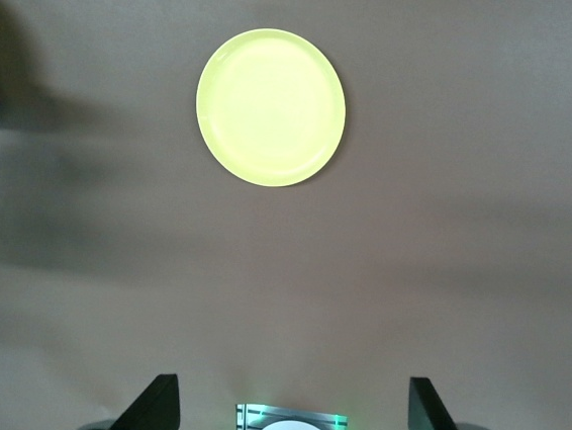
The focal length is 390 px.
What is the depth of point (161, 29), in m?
0.472
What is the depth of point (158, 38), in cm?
47.6
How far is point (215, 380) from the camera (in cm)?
65.8
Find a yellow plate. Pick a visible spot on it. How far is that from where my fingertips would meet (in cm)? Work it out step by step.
Where the fingertips would meet: at (298, 387), depth ≈ 16.4 cm
Yellow plate: at (271, 107), depth ≈ 49.0 cm
Forward = object depth - fingertip depth = 49.0 - 16.4 = 32.6 cm
Right of the fingertips ≈ -5.5 cm
Down from the fingertips ≈ -23.1 cm
Straight-line distance = sqrt(forward^2 + right^2 + down^2) = sqrt(32.6^2 + (-5.5)^2 + (-23.1)^2) = 40.3 cm
